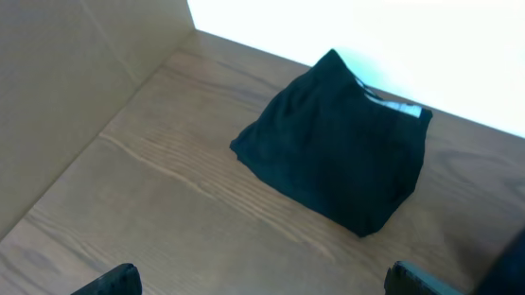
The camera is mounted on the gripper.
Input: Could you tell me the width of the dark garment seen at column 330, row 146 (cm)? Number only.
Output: 28.3
